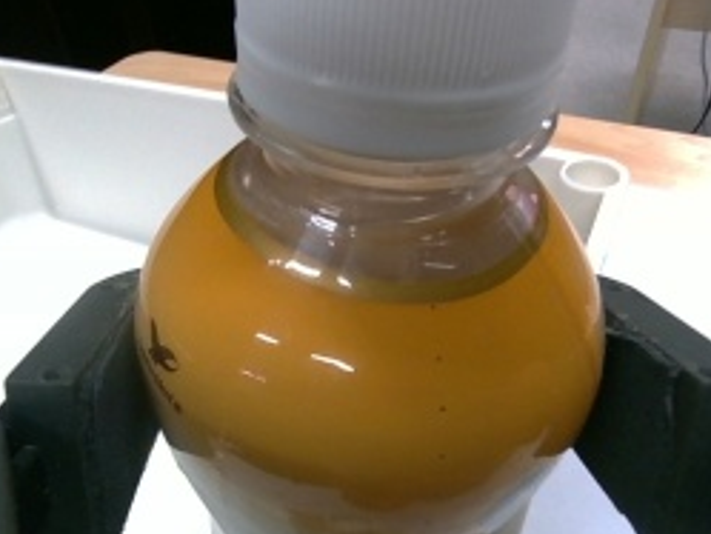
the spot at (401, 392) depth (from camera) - 6.4 centimetres
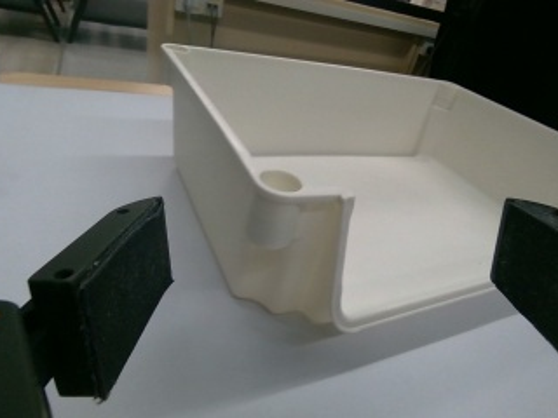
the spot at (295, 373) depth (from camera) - 17.3 centimetres
